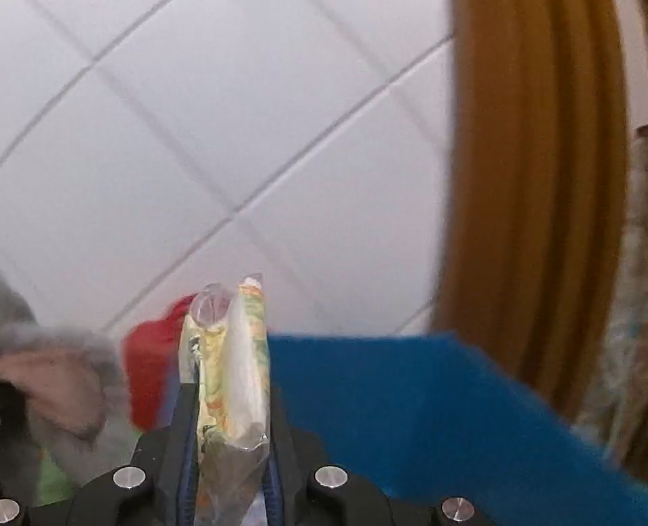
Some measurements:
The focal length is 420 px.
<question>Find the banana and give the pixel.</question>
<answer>banana not visible</answer>
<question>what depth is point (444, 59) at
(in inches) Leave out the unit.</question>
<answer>30.2</answer>
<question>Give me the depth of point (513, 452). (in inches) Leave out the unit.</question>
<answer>15.7</answer>
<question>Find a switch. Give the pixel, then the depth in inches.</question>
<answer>switch not found</answer>
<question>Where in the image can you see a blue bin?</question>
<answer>(440, 434)</answer>
